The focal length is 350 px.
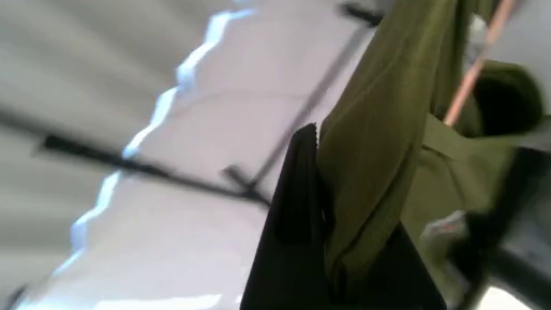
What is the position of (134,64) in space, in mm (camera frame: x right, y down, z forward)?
(-512, -329, 1280)

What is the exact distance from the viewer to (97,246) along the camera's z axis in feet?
4.726

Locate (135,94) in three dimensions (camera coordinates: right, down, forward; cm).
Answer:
(-54.3, -23.5, 137.3)

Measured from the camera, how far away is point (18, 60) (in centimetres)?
102.6

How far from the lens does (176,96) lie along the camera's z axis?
1.463 metres

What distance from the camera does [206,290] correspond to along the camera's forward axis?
1.192m

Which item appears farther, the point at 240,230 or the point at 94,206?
the point at 94,206

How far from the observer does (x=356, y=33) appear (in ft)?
3.921

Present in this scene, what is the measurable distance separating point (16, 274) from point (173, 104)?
87.3 centimetres

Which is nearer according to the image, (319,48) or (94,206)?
(319,48)

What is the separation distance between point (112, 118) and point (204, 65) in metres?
0.414

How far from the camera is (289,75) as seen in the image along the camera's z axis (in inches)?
50.00

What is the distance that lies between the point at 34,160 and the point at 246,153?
28.01 inches

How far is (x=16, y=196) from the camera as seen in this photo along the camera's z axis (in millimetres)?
1229

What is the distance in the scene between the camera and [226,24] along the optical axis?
146.0cm

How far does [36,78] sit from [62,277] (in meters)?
0.842

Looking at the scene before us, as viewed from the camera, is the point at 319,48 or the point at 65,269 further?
the point at 65,269

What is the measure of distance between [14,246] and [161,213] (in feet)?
1.703

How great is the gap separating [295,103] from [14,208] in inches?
41.19

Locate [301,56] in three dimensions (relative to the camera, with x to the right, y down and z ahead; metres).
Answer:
(0.098, -0.362, 1.268)

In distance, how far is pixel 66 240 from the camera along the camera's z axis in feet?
4.791
